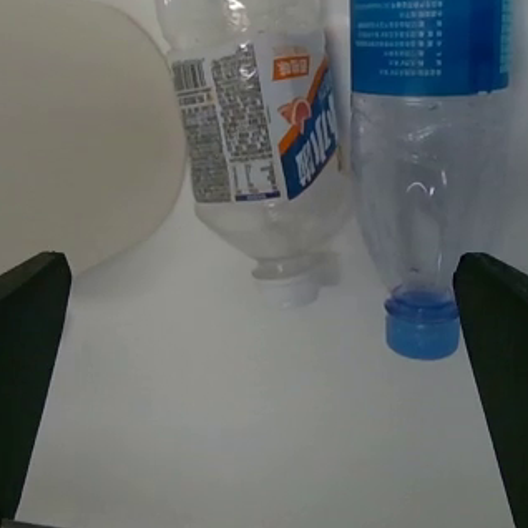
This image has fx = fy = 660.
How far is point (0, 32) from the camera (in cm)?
28.0
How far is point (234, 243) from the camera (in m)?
0.299
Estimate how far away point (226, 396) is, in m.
0.403
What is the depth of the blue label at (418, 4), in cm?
24.1
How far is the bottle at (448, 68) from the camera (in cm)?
24.3
